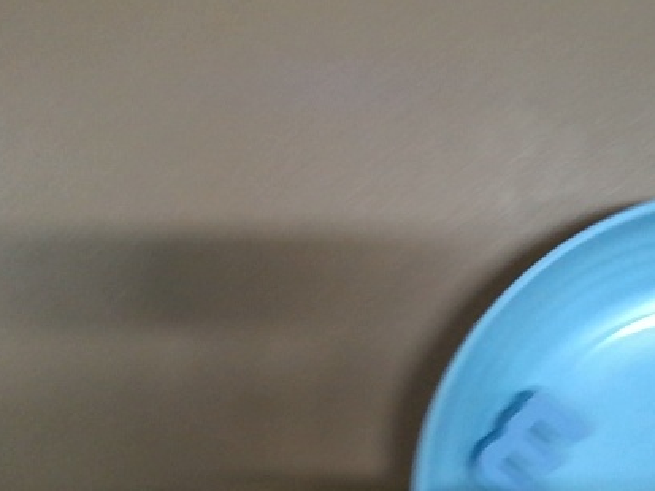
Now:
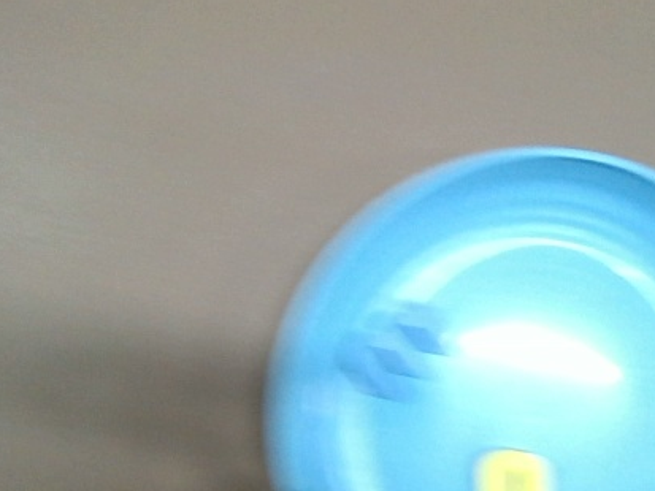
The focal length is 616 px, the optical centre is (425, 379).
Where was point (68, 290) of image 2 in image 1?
[170, 468]
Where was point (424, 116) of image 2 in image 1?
[498, 175]
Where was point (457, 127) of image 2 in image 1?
[540, 177]
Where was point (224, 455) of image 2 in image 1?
out of view
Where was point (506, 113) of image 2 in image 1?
[594, 143]
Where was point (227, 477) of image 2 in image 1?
out of view
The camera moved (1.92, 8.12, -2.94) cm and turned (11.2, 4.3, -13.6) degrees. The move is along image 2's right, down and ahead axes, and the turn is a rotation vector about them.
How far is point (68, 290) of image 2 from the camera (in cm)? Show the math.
Same point in image 1: (170, 468)
Lens distortion: small
With the camera's turn undone = (170, 468) rotated by (-11.2, -4.3, 13.6) degrees = (73, 526)
Shift in y = 526 − 290 = 236 px
Pixels from centre = 526 − 379 = 147 px
Depth = (focal length × move down − pixels from centre × move ahead) ÷ shift = (616 × 8.12 − 147 × (-2.94)) ÷ 236 = (5001.92 − (-432.18)) ÷ 236 = 5434.1 ÷ 236 = 23.0 cm
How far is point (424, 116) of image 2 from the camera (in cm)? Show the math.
Same point in image 1: (498, 175)
Lens distortion: small
With the camera's turn undone = (498, 175) rotated by (-11.2, -4.3, 13.6) degrees = (479, 318)
Shift in y = 318 − 116 = 202 px
Pixels from centre = 318 − 379 = -61 px
Depth = (focal length × move down − pixels from centre × move ahead) ÷ shift = (616 × 8.12 − (-61) × (-2.94)) ÷ 202 = (5001.92 − 179.34) ÷ 202 = 4822.58 ÷ 202 = 23.9 cm
